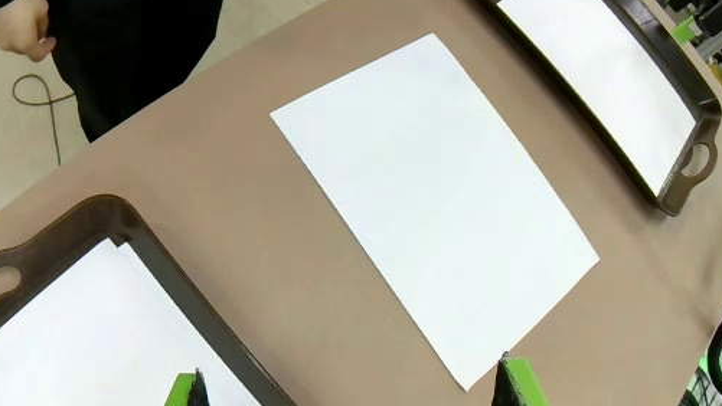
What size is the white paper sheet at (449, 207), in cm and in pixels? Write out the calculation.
Physical size ≈ 29.4 cm
Opposite edges: (356, 73), (533, 326)
Apparent size = √((533 − 356)² + (326 − 73)²) = 309 px
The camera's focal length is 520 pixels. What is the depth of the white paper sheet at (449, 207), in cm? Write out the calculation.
Distance = focal length × physical size / apparent size = 520 × 29.4 / 309 = 49.5 cm
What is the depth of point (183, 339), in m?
0.374
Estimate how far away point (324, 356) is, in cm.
40.1
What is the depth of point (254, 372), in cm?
36.4
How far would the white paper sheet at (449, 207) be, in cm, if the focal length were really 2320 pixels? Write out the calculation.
Distance = focal length × physical size / apparent size = 2320 × 29.4 / 309 = 220.7 cm
